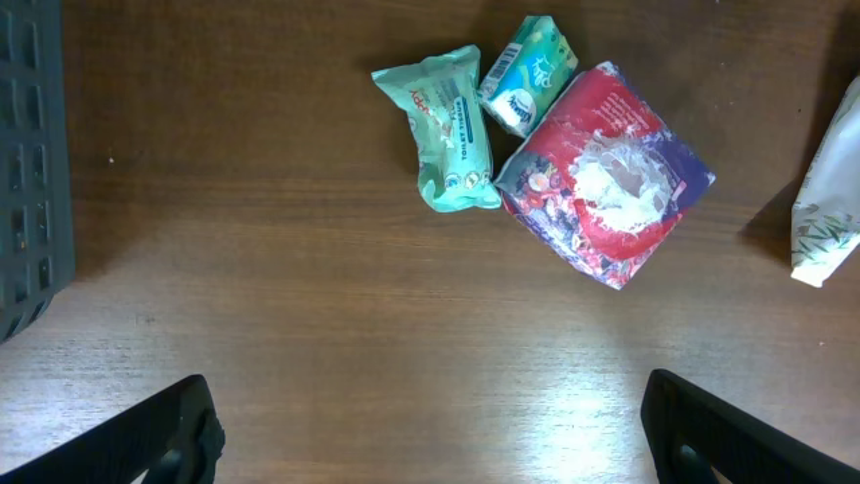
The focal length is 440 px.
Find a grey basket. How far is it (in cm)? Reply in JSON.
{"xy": [36, 244], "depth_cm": 28.4}
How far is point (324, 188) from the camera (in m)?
0.353
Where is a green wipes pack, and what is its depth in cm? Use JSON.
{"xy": [432, 86], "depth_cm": 31.2}
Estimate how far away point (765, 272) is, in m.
0.423
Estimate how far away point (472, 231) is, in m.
0.376
